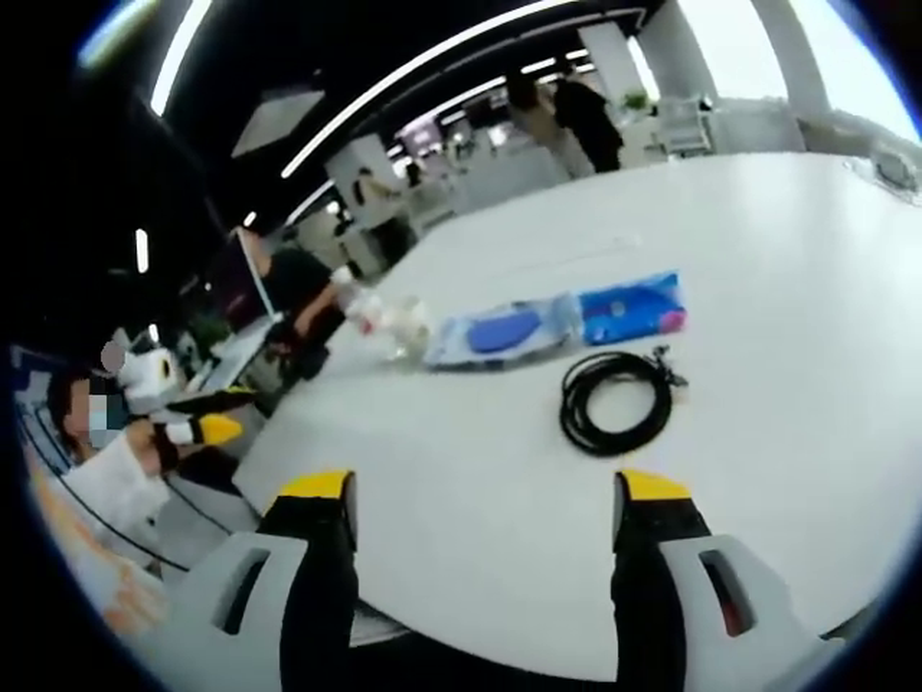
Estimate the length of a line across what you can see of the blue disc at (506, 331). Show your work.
Actual span ~ 10.6 cm
Edges: (467, 341), (539, 324)
Span in the image = sqrt((539 - 467)**2 + (341 - 324)**2) = 74 px
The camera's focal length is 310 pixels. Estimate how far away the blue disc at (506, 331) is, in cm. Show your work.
Distance = focal length * actual span / span in the image = 310 * 10.6 / 74 = 44.4 cm
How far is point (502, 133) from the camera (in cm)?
296.7
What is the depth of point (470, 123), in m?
2.985
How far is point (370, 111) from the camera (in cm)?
347.7
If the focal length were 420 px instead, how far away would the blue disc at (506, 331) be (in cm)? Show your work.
Distance = focal length * actual span / span in the image = 420 * 10.6 / 74 = 60.2 cm
